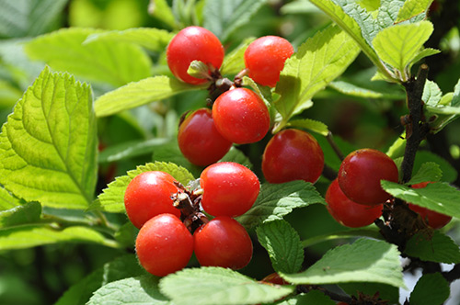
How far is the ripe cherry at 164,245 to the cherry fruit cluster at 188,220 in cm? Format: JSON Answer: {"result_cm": 1.1}
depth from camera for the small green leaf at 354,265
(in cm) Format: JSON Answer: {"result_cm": 14.7}
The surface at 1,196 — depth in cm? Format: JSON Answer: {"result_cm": 19.0}
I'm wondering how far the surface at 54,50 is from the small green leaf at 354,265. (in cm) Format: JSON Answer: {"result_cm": 14.2}
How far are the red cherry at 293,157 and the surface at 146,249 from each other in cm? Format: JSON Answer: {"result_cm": 4.0}
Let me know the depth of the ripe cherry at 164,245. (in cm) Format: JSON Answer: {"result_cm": 15.8}
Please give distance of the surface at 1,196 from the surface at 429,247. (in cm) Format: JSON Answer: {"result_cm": 9.9}
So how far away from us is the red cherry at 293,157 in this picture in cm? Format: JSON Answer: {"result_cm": 17.8}
